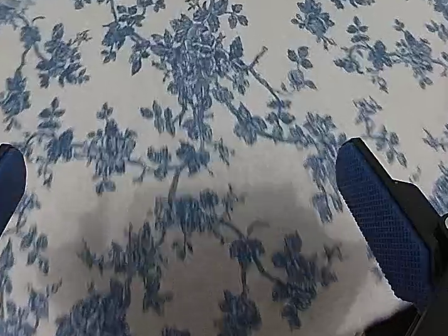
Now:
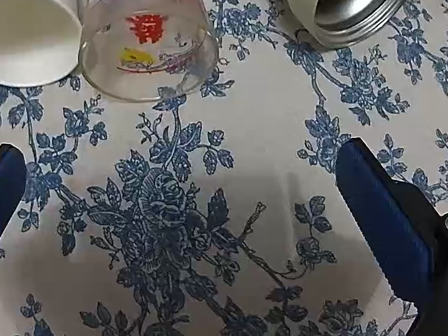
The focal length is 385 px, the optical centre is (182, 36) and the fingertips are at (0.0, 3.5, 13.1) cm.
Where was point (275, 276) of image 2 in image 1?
[273, 92]
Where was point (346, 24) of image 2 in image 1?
out of view
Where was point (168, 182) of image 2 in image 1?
[205, 32]
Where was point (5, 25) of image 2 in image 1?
out of view
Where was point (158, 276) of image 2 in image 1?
[195, 87]
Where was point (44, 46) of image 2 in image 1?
out of view
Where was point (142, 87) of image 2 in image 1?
out of view
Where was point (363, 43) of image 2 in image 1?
out of view
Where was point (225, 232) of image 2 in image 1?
[240, 62]
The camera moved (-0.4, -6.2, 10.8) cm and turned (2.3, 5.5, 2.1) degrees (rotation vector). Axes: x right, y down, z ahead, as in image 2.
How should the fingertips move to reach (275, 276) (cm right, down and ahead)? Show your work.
In image 1: (273, 92)
Lens distortion: too large to triangulate
Depth ≈ 14.4 cm
Right of the camera ≈ 4.1 cm
Down from the camera ≈ 10.7 cm
Offset = (right, down, depth) − fingertips = (4.1, 10.7, 14.4) − (0.0, 3.5, 13.1) = (4.1, 7.2, 1.3) cm
If I closed now, would that point be between the fingertips? no
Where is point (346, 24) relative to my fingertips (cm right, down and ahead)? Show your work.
In image 1: out of view, so can't triangulate
Depth ≈ 22.3 cm
Right of the camera ≈ 10.1 cm
Down from the camera ≈ -0.7 cm
Offset = (right, down, depth) − fingertips = (10.1, -0.7, 22.3) − (0.0, 3.5, 13.1) = (10.1, -4.2, 9.2) cm
If I closed now, would that point be between the fingertips? no
